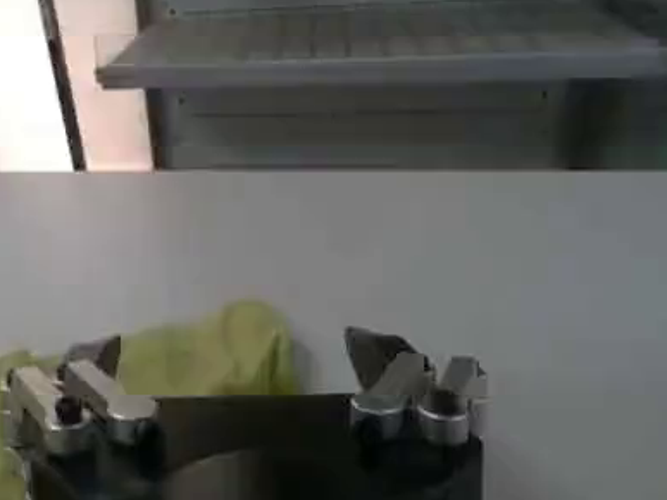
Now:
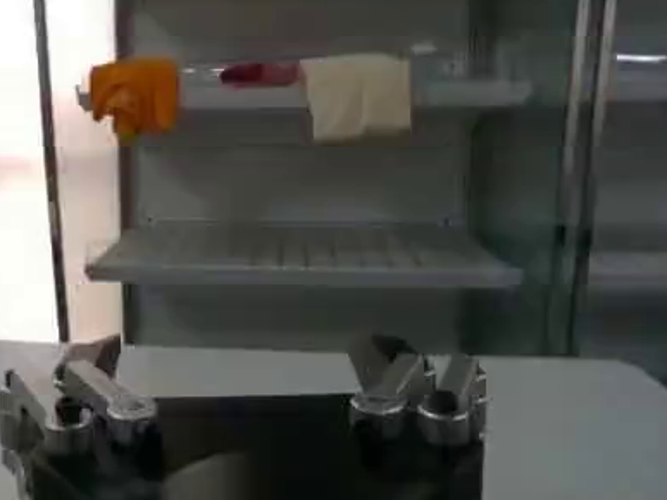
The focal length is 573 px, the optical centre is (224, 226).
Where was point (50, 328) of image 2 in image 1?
[70, 151]
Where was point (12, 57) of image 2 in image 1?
out of view
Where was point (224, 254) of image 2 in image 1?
[275, 47]
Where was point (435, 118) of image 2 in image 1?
out of view
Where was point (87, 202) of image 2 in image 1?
out of view
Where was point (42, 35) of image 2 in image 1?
out of view
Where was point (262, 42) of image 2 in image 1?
out of view
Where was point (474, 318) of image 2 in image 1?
[584, 120]
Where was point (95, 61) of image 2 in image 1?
out of view
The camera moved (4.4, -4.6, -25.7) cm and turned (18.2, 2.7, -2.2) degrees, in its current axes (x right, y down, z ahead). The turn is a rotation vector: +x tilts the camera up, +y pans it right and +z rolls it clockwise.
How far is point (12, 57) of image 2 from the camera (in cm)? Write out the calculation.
In image 1: out of view, so can't triangulate
Estimated depth ≈ 180.3 cm
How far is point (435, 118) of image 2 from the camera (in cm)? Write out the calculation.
In image 1: out of view, so can't triangulate
Estimated depth ≈ 144.4 cm
